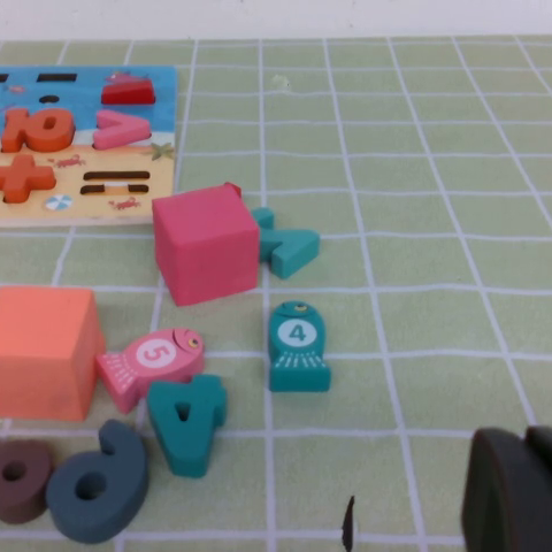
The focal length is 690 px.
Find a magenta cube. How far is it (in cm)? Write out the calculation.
Pixel: (206, 230)
Endpoints: (195, 191), (219, 297)
Span in pixels = √((219 - 195)² + (297 - 191)²) = 109 px
True span ≈ 4.8 cm
Distance from the camera = focal length × true span / span in pixels = 690 × 4.8 / 109 = 30.4 cm
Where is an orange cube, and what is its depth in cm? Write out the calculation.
Pixel: (38, 342)
Endpoints: (34, 419), (39, 287)
Span in pixels = √((39 - 34)² + (419 - 287)²) = 132 px
True span ≈ 4.9 cm
Distance from the camera = focal length × true span / span in pixels = 690 × 4.9 / 132 = 25.6 cm
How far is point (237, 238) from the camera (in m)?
0.290
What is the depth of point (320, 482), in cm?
24.1
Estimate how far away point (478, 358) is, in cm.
28.6
